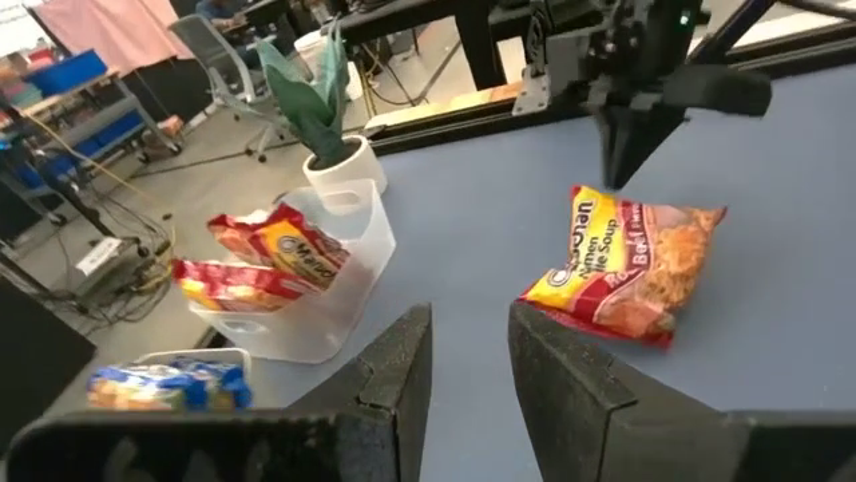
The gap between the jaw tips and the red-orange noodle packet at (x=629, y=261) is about 23 cm.
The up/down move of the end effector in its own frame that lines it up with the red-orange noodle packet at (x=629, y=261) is 6 cm down.
